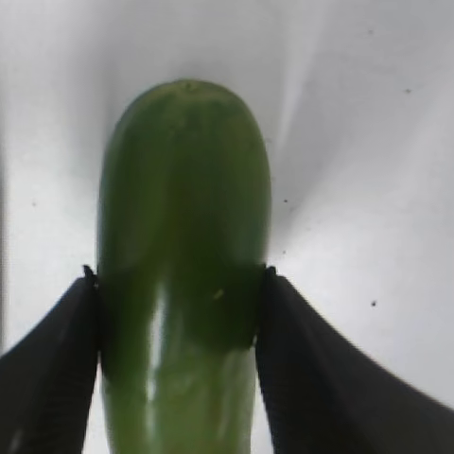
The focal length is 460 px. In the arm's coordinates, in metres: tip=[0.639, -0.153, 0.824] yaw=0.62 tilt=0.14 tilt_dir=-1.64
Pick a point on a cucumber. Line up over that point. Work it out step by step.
Cucumber: at (182, 189)
Where the gripper would land: (179, 306)
Gap right in the image ≈ 0.000 m
Gap up in the image ≈ 0.037 m
Image right, in the arm's axes = (cos(yaw), sin(yaw)) = (cos(0.62), sin(0.62)) = (0.814, 0.581)
Image up, in the arm's axes = (-sin(yaw), cos(yaw)) = (-0.581, 0.814)
Move = gap right × image right + gap up × image up = 0.000 × (0.814, 0.581) + 0.037 × (-0.581, 0.814) = (-0.021, 0.030) m
Target = tip + move = (0.639, -0.153) + (-0.021, 0.030) = (0.618, -0.123) m
Distance to move = √((-0.021)² + 0.030²) = 0.037 m
Lined up before moving (within 0.02 m)? 0.037 ≥ 0.02, so no
